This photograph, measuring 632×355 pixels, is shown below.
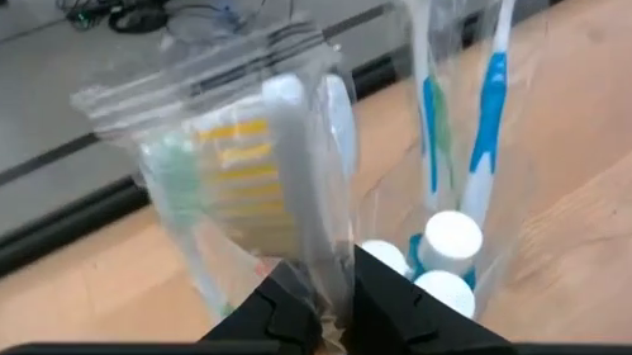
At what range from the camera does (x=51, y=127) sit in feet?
5.267

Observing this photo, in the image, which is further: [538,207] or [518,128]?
[518,128]

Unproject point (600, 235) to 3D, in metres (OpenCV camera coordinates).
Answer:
(0.181, 0.037, 0.273)

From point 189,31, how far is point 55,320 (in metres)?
1.927

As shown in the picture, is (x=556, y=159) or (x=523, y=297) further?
(x=556, y=159)

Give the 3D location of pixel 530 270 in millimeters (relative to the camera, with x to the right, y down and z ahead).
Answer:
(130, 57, 260)

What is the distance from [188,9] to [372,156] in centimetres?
206.2

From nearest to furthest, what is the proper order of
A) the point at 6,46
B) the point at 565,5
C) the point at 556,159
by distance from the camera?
the point at 556,159 < the point at 565,5 < the point at 6,46

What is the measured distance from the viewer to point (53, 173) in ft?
4.777

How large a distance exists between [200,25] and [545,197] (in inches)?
77.39

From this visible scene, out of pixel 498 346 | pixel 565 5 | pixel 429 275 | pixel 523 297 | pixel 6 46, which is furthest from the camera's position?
pixel 6 46

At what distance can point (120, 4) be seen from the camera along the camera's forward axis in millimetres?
2065

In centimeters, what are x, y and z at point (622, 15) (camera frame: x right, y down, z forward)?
(28.8, -15.2, 40.9)

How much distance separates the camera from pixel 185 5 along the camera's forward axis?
6.834ft

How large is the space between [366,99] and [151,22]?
1.980 meters

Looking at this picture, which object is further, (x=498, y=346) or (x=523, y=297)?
(x=523, y=297)

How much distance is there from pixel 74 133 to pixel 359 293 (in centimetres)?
180.2

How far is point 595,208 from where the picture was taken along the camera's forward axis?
28.5cm

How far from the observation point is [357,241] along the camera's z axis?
0.271 meters

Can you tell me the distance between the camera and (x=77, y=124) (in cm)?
160.7

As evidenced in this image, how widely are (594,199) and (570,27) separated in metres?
0.199

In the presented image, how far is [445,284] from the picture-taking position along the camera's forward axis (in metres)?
0.155

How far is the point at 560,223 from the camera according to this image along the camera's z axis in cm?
27.9
